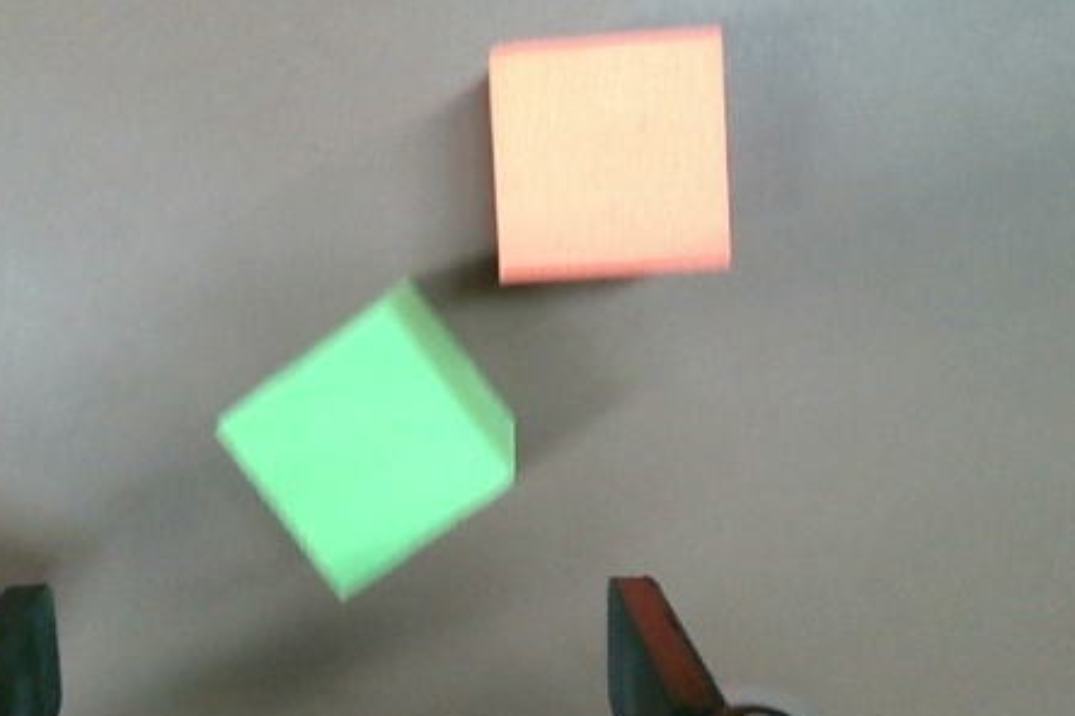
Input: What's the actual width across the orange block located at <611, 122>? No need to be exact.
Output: 2 inches
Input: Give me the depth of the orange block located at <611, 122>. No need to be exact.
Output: 9 inches
